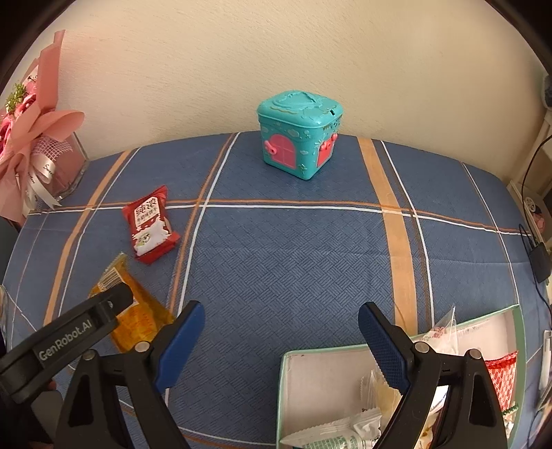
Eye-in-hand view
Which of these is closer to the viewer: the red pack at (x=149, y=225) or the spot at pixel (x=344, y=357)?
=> The spot at pixel (x=344, y=357).
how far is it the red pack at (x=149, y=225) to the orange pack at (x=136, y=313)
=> ~9.1 cm.
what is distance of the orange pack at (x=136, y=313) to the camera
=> ~13.5 cm.
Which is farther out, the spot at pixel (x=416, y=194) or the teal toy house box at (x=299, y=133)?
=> The spot at pixel (x=416, y=194).
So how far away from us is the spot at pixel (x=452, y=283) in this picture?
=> ~17.0 cm.
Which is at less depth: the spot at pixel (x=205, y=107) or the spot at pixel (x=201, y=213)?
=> The spot at pixel (x=201, y=213).
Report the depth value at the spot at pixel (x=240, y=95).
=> ~28.6 cm.
